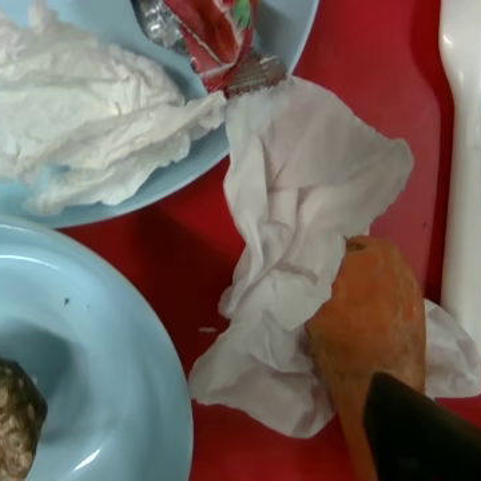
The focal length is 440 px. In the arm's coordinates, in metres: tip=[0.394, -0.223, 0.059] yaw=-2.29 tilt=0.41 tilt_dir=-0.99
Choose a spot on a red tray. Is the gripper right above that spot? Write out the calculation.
Red tray: pixel (171, 245)
Spot straight below the gripper: (165, 368)
Gap right in the picture ≈ 0.007 m
Gap up in the picture ≈ 0.029 m
Picture right, in the arm's axes = (cos(yaw), sin(yaw)) = (cos(-2.29), sin(-2.29)) = (-0.659, -0.752)
Picture up, in the arm's axes = (-sin(yaw), cos(yaw)) = (0.752, -0.659)
Move = gap right × picture right + gap up × picture up = 0.007 × (-0.659, -0.752) + 0.029 × (0.752, -0.659) = (0.017, -0.024) m
Goal = tip + move = (0.394, -0.223) + (0.017, -0.024) = (0.411, -0.247) m
Length of the move = √(0.017² + (-0.024)²) = 0.029 m
Lined up (within 0.02 m)? 0.029 ≥ 0.02, so no
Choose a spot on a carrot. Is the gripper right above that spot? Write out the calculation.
Carrot: pixel (368, 325)
Spot straight below the gripper: (165, 368)
Gap right in the picture ≈ 0.062 m
Gap up in the picture ≈ 0.008 m
Picture right, in the arm's axes = (cos(yaw), sin(yaw)) = (cos(-2.29), sin(-2.29)) = (-0.659, -0.752)
Picture up, in the arm's axes = (-sin(yaw), cos(yaw)) = (0.752, -0.659)
Move = gap right × picture right + gap up × picture up = 0.062 × (-0.659, -0.752) + 0.008 × (0.752, -0.659) = (-0.035, -0.052) m
Goal = tip + move = (0.394, -0.223) + (-0.035, -0.052) = (0.359, -0.275) m
Length of the move = √((-0.035)² + (-0.052)²) = 0.063 m
Lined up (within 0.02 m)? 0.063 ≥ 0.02, so no
